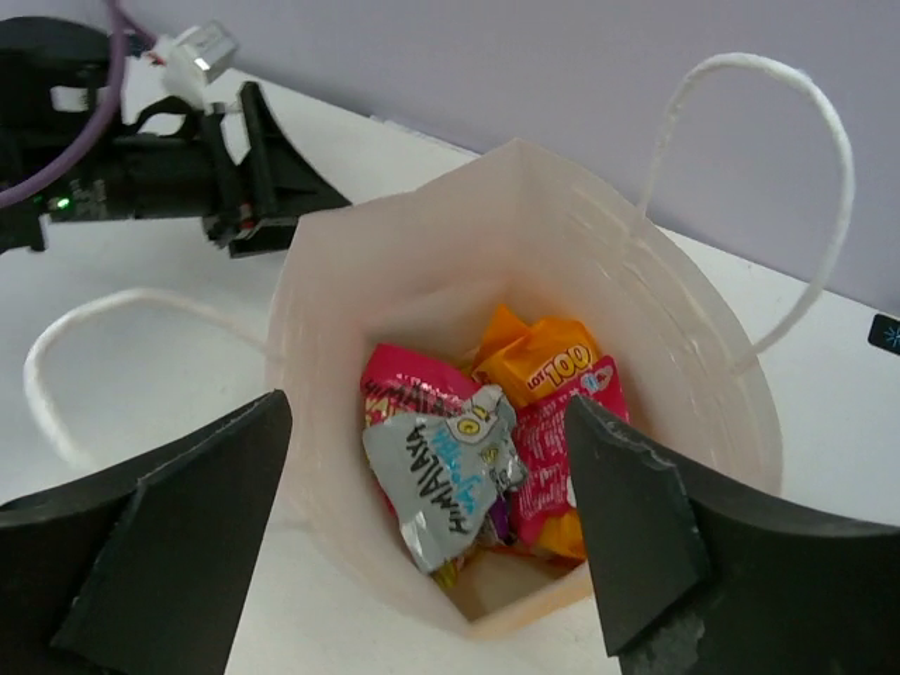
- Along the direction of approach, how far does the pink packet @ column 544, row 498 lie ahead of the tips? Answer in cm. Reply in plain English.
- The approach-axis offset between the TCP and the pink packet @ column 544, row 498 is 5.1 centimetres.
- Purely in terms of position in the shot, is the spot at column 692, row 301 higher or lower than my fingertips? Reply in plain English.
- The spot at column 692, row 301 is higher in the shot.
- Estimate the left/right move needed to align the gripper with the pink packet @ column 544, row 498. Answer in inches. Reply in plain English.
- Taken left-right from the claw, the pink packet @ column 544, row 498 is located 2.4 inches right.
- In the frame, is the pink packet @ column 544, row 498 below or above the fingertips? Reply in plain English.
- In the frame, the pink packet @ column 544, row 498 is below the fingertips.
